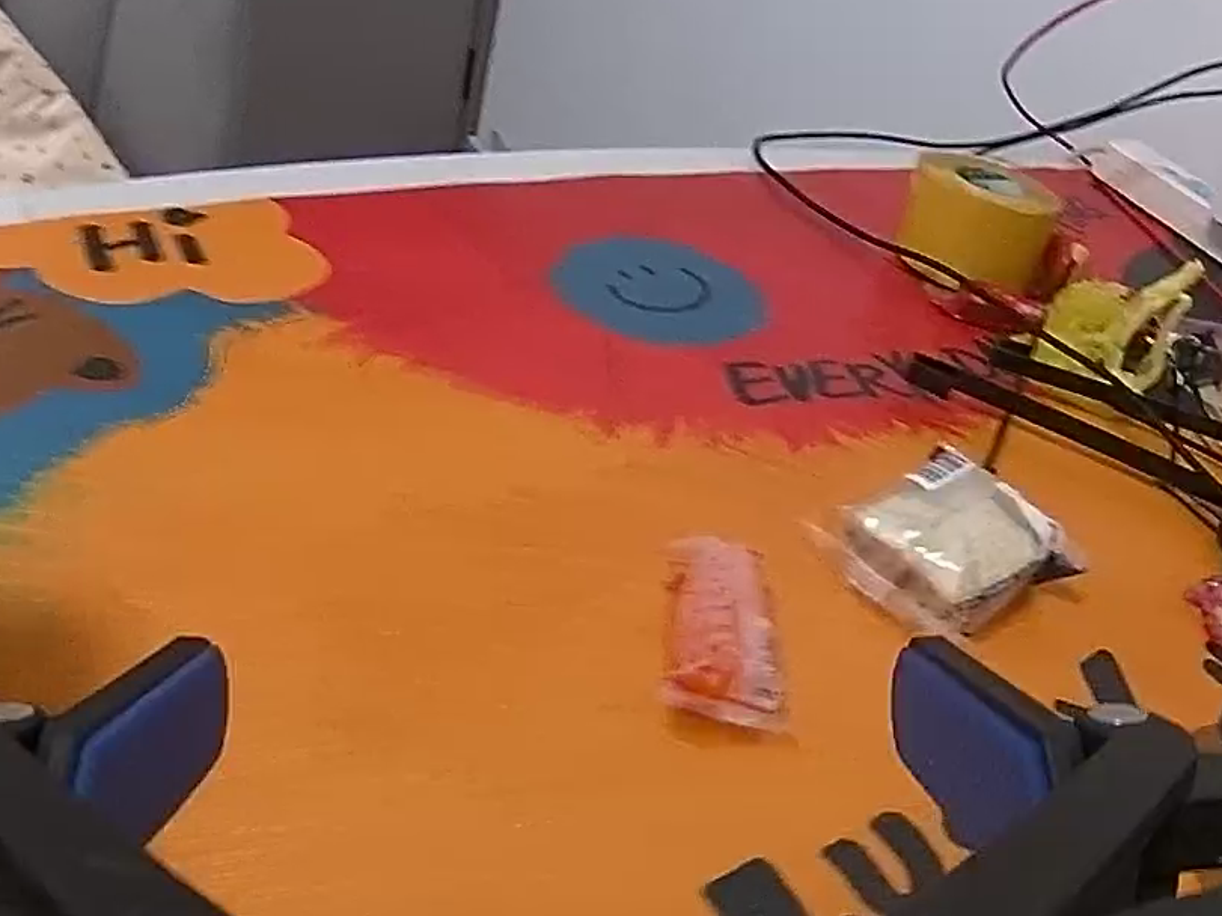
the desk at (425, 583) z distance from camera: 326 millimeters
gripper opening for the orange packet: 30 millimeters
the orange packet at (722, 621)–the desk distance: 88 millimeters
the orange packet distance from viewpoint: 298 millimeters
